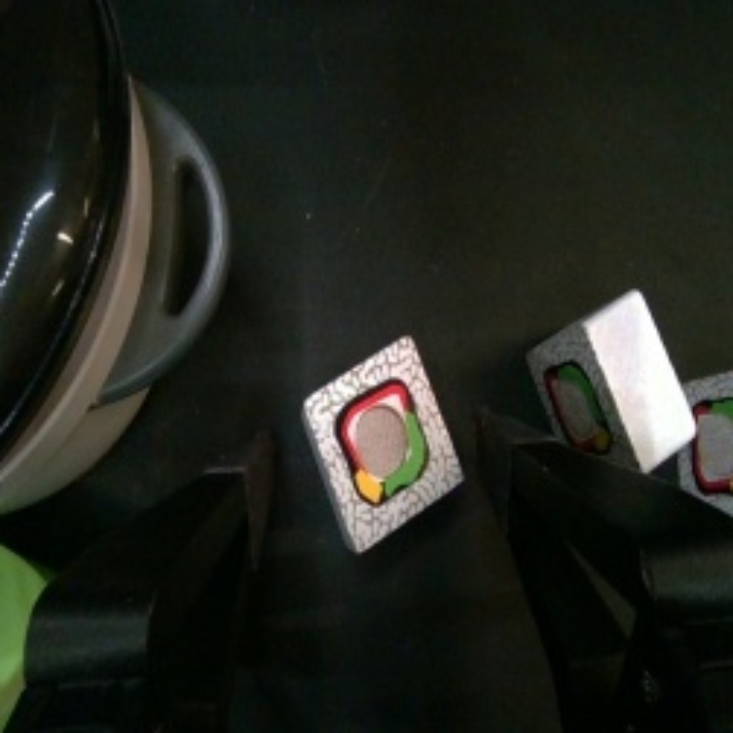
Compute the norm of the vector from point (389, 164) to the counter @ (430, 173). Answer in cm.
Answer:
1.5 centimeters.
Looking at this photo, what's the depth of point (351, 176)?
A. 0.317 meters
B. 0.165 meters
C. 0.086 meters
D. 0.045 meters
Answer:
B.
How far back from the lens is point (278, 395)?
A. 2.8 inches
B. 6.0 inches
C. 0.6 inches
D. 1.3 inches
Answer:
B.
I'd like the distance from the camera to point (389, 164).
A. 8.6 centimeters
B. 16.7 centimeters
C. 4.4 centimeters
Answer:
B.
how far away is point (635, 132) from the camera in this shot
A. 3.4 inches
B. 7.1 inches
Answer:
B.
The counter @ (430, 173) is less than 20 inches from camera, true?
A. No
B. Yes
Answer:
B.
